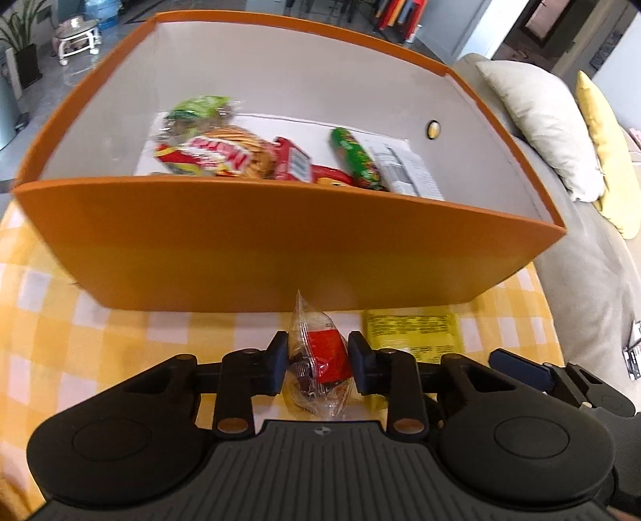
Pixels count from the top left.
### Is it the open orange box near <281, 249> or the spot near <405, 172> that's closer to the camera?
the open orange box

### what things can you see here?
a black gripper holding a clear wrapped item, an open box with packets inside, a yellow packet, a checked cloth, a sofa with cushions and a potted plant.

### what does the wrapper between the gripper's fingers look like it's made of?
clear plastic

### Find the depth of the green tube-shaped pack near <355, 158>. Roughly is fine.
0.25 m

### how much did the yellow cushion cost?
can't tell from the photo

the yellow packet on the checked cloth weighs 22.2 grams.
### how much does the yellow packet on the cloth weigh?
it weighs 22.2 grams.

